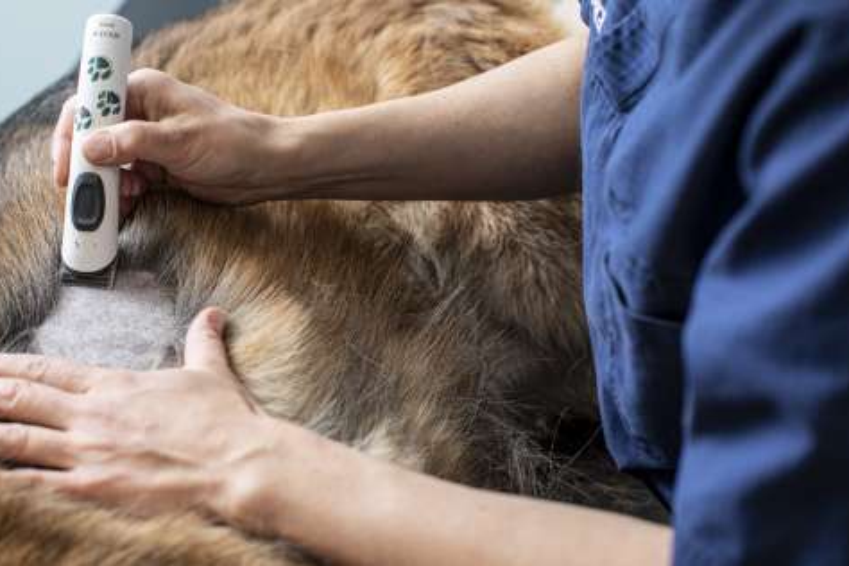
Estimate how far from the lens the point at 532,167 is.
98.5 cm.

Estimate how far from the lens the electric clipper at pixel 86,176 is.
91.3 cm.

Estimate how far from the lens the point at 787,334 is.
63.0 cm.

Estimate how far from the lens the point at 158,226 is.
95.4 cm.

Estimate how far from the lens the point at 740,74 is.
64.8 cm.

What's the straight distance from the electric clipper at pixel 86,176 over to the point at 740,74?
39.5 cm.

